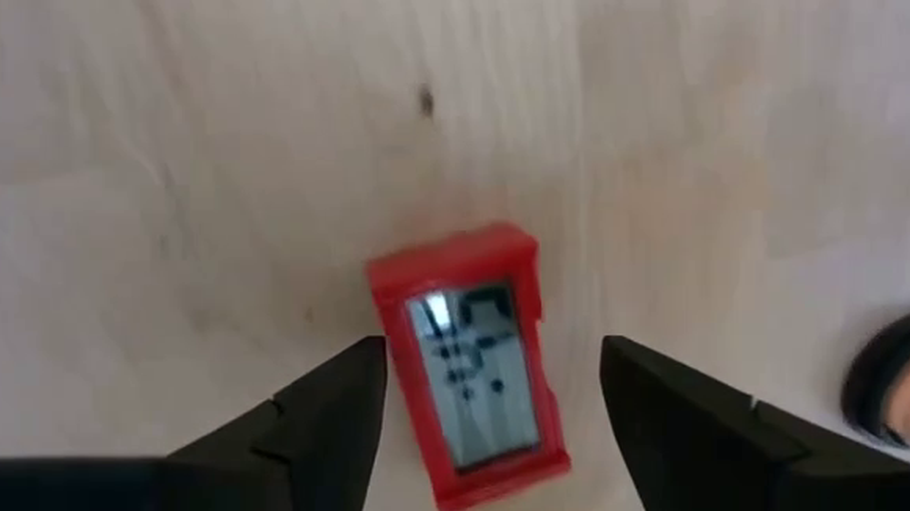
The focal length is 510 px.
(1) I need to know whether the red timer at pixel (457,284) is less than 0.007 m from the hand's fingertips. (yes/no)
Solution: no
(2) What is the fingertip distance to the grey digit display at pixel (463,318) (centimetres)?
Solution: About 1.0 cm straight-line.
